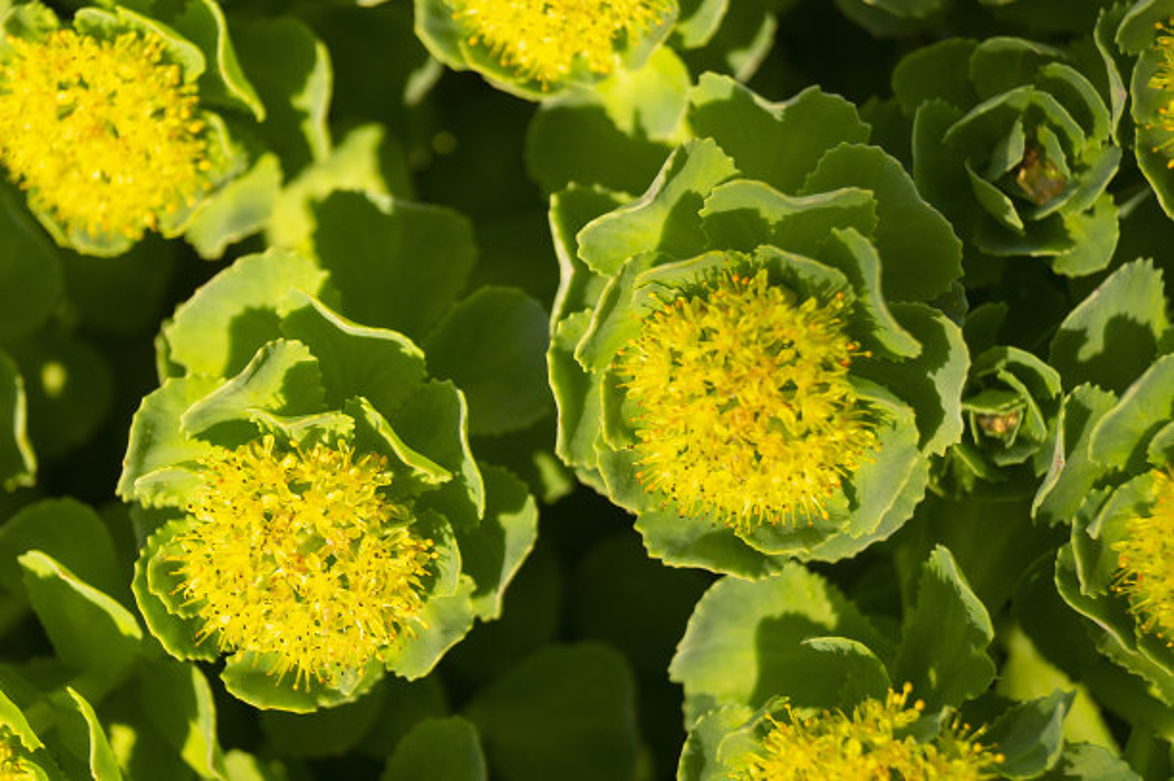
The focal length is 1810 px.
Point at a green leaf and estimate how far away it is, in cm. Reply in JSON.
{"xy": [772, 643], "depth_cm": 25.9}
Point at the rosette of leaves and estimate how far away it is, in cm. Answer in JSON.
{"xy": [756, 336], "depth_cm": 22.9}
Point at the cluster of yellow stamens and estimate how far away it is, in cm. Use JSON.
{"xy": [747, 402], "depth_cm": 23.0}
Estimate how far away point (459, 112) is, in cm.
32.6
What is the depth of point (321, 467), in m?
0.241
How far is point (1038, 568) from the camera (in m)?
0.259
